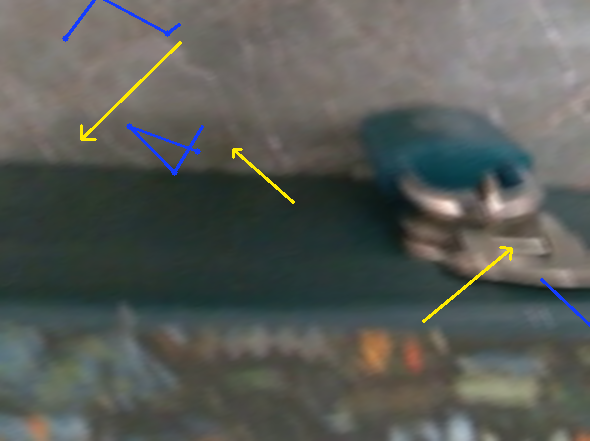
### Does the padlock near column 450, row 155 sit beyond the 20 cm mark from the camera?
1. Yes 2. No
2

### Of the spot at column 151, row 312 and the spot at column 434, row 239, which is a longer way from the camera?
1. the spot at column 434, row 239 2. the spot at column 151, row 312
1

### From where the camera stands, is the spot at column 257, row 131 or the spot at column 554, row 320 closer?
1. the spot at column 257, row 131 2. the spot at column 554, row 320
2

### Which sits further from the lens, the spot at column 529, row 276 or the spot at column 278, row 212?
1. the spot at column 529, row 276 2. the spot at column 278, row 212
2

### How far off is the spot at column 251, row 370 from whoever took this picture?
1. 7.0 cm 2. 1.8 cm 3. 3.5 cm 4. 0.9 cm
1

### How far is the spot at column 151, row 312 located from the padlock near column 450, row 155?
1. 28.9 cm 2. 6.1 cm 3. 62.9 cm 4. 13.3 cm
2

